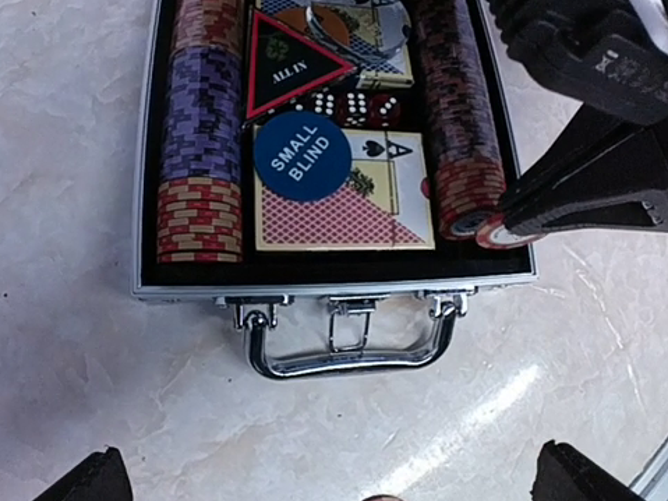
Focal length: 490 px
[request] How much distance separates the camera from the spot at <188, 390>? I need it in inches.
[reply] about 9.0 in
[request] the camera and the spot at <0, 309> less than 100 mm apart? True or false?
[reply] false
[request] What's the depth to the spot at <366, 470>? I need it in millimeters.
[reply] about 239 mm
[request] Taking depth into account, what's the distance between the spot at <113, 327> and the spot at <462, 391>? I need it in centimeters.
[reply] about 18.8 cm
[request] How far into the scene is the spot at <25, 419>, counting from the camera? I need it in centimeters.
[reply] about 20.5 cm
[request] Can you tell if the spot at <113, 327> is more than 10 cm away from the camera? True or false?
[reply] true
